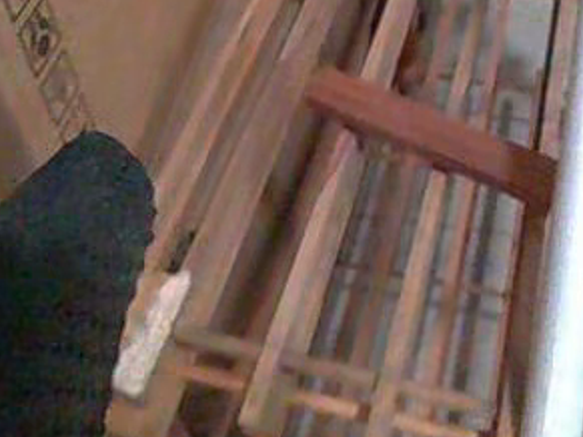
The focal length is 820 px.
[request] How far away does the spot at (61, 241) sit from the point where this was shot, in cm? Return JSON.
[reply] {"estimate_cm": 8.2}
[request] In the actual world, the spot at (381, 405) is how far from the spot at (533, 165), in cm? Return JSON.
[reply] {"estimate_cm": 11.4}
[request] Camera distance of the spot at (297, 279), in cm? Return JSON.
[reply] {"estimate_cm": 34.3}
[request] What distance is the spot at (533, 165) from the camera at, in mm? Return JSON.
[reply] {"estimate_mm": 334}
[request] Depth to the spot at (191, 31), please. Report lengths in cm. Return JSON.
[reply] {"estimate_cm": 48.1}
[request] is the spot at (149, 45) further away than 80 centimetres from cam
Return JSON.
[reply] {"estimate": false}
